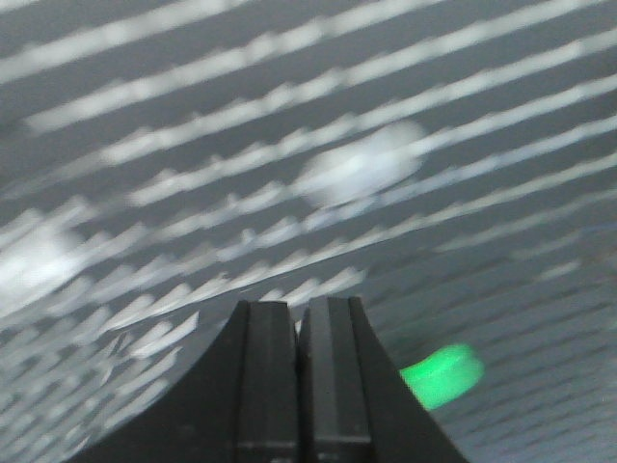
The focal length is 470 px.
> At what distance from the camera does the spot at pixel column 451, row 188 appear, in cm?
I'd estimate 19.2 cm.
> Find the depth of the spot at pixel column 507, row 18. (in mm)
Its depth is about 158 mm.
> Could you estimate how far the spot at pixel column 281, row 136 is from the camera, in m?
0.172 m or so.
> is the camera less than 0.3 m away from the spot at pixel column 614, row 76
Yep.
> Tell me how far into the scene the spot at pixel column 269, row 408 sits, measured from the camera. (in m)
Somewhere near 0.076 m.
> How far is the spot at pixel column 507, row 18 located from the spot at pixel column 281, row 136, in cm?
Best guess: 8.5 cm.
